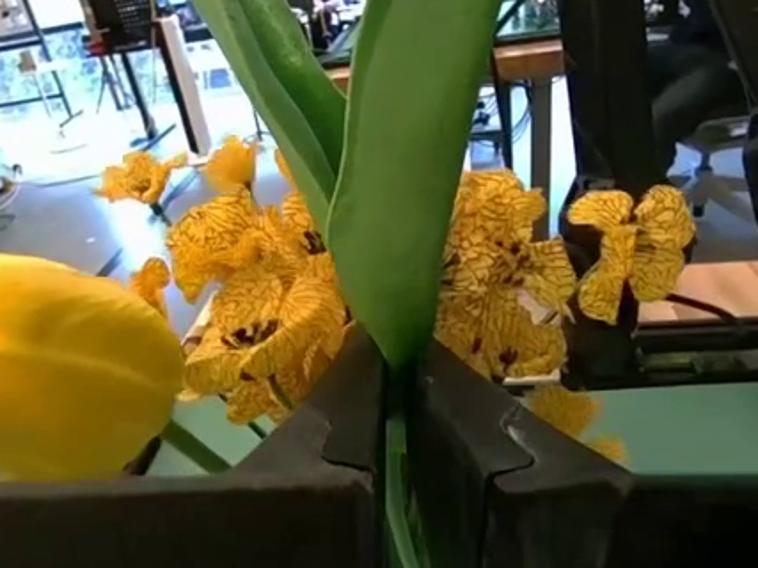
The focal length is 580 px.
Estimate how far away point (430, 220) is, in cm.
8.9
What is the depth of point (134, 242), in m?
2.786
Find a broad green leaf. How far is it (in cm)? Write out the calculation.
Location: (419, 59)
Endpoints: (347, 128), (462, 152)
Apparent span = sqrt((462 - 347)^2 + (152 - 128)^2) = 117 px
Real span ≈ 1.7 cm
Distance from the camera = focal length * real span / apparent span = 580 * 1.7 / 117 = 8.4 cm
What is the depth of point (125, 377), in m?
0.084
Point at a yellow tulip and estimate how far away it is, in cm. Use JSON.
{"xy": [6, 370], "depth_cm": 7.3}
